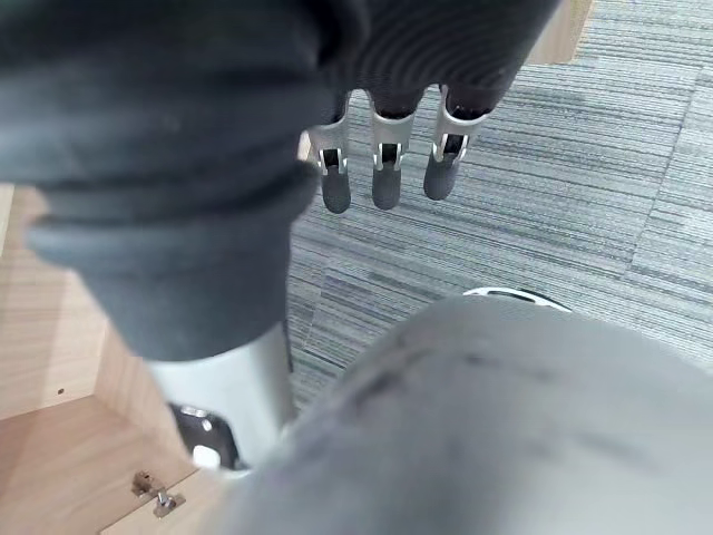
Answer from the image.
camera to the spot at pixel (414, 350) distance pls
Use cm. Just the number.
12.9
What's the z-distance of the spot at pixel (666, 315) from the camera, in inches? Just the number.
18.5
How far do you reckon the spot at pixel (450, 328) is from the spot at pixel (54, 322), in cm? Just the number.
84.6
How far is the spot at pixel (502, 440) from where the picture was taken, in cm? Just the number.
9.4
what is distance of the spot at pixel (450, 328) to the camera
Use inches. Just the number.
5.5
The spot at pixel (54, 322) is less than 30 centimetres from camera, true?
No.
